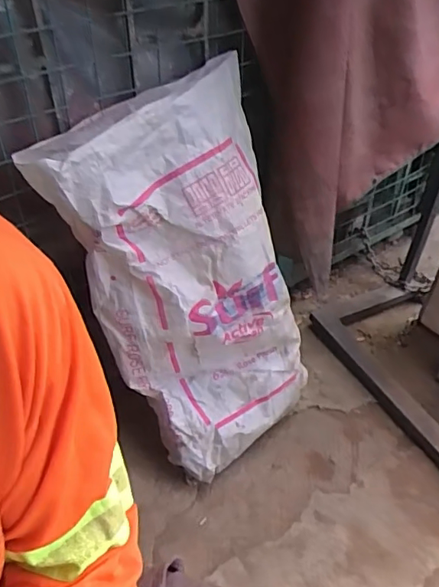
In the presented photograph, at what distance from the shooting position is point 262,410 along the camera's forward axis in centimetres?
103.3

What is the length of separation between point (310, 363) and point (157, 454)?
0.43m

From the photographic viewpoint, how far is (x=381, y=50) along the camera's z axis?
3.419 ft

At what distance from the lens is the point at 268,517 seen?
983mm

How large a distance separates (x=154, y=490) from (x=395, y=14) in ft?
3.21

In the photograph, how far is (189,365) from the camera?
959mm

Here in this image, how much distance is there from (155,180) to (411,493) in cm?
76.2

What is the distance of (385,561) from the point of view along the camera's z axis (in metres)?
0.92

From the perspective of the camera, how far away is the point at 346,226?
1.48m

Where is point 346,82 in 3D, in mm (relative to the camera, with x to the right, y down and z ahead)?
(212, -351, 898)

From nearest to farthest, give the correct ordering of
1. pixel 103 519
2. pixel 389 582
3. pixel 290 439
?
pixel 103 519, pixel 389 582, pixel 290 439

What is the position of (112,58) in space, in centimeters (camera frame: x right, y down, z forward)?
(-16.0, -35.2, 81.3)

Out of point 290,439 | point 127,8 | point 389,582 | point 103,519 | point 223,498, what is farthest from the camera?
point 290,439

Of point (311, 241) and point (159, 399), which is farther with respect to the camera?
point (311, 241)

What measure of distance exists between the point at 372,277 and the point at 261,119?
681 mm

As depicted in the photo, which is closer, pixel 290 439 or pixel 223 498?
pixel 223 498

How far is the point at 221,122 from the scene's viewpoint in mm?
860

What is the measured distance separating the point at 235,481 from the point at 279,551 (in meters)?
0.15

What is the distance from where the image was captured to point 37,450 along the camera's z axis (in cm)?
26.6

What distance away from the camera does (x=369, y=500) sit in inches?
40.07

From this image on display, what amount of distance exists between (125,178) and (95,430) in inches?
20.61

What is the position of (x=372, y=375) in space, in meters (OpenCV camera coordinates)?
(0.359, 0.193, 1.252)

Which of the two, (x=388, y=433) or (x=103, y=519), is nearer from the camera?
(x=103, y=519)
